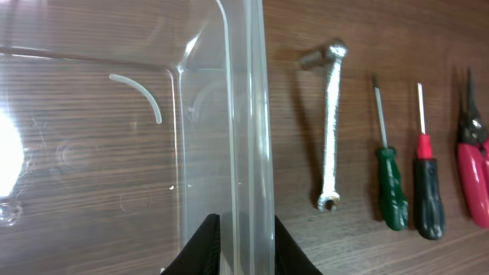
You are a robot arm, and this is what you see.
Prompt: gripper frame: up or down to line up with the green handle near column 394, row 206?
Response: down

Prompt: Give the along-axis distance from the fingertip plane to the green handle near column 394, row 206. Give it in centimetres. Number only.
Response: 9

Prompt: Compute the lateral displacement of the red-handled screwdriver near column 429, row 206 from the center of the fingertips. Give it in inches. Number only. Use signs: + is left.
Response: -7

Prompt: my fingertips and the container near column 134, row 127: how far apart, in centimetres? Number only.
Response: 9

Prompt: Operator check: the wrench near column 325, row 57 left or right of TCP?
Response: right

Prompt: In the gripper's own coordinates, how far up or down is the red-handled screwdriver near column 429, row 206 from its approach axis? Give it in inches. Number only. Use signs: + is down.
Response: 3

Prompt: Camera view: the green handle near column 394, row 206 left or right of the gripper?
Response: right

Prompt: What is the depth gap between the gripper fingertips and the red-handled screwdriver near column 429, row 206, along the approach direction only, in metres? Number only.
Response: 0.10

